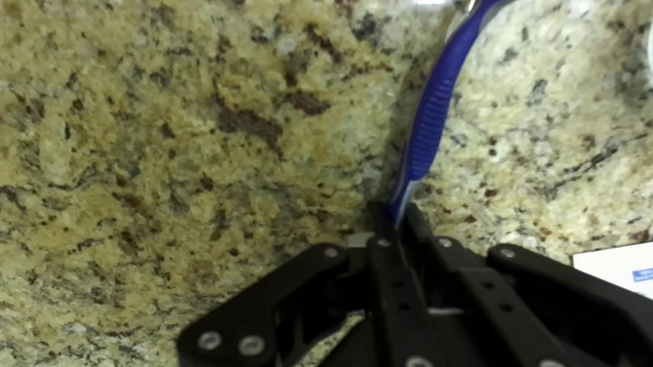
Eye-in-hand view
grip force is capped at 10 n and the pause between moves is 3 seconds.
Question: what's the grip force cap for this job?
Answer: 10 n

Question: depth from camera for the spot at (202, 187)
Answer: 17.0 centimeters

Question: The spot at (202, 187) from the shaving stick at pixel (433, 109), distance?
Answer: 10.5 centimeters

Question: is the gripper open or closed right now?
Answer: it looks closed, with its fingertips together.

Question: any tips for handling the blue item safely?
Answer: hold the handle, avoid the head

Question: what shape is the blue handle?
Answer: it's long and thin with a slight curve.

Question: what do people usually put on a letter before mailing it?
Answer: a postage stamp

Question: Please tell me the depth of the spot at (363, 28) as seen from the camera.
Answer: 14.3 centimeters

